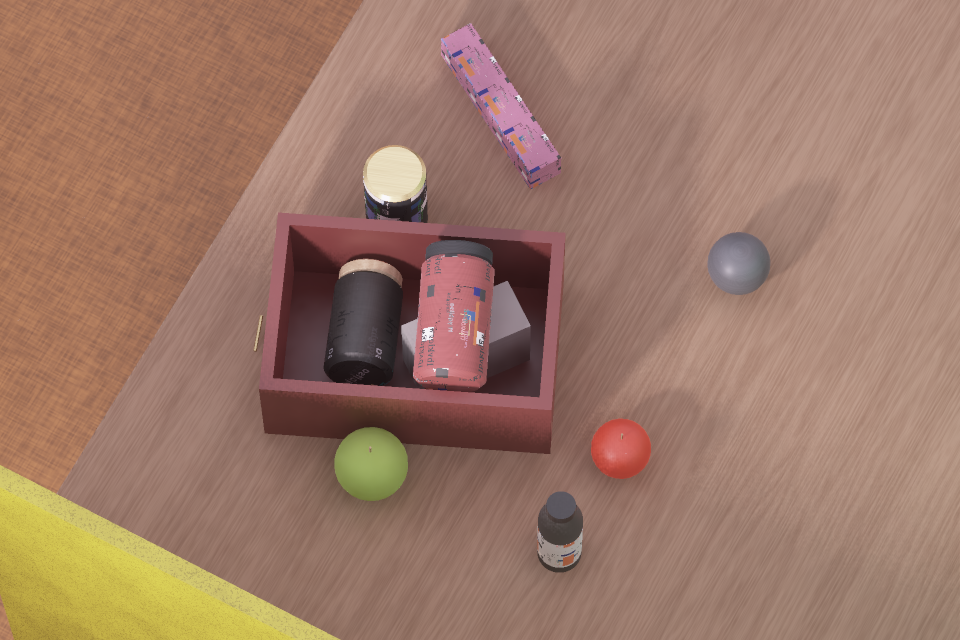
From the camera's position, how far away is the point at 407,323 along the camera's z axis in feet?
14.641

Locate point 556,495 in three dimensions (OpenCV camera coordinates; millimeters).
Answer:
(77, 177, 4341)

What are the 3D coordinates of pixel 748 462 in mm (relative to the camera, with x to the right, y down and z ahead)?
(280, 149, 4499)

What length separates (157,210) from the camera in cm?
562.5

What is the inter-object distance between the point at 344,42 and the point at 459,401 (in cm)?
50.6

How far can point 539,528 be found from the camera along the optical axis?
14.353 feet

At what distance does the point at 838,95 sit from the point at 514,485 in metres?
0.575

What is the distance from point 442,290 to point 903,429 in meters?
0.515

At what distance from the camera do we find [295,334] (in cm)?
455.6

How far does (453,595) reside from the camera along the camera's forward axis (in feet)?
14.568

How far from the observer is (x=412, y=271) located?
4.562 metres

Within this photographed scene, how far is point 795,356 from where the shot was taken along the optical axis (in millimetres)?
4547

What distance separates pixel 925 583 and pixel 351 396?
62.3 centimetres

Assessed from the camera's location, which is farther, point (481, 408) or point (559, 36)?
point (559, 36)

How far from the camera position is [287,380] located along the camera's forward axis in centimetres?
440.8
